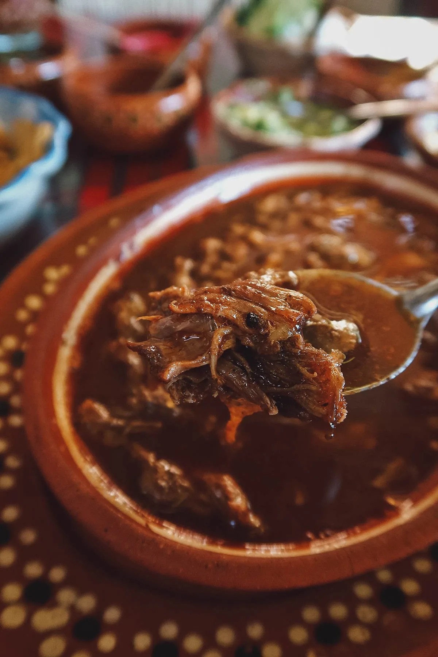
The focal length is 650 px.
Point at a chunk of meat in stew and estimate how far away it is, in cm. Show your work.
Pixel: (242, 349)
Edge pixels: (143, 318), (343, 381)
Apparent size = √((343 − 143)² + (381 − 318)²) = 210 px
Physical size ≈ 6.6 cm
Distance = focal length × physical size ÷ apparent size = 650 × 6.6 ÷ 210 = 20.4 cm
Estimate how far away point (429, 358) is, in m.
0.245
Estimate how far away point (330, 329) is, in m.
0.224
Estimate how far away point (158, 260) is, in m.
0.272
